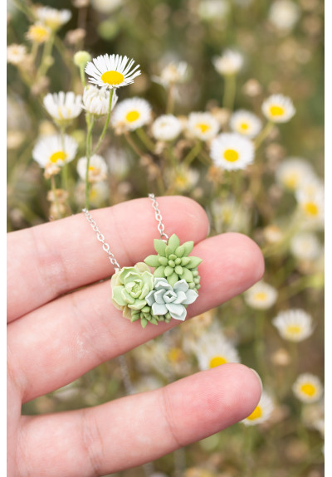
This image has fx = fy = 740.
* **the succulent charm at (131,288) major axis length (inches):** 0.5
* **depth of the necklace at (155,284) (inches):** 6.9
* **the necklace at (155,284) width (inches):** 0.9
* **the succulent charm at (131,288) z distance from camera (inches):** 6.8
* **width of the succulent charm at (131,288) (inches):** 0.4
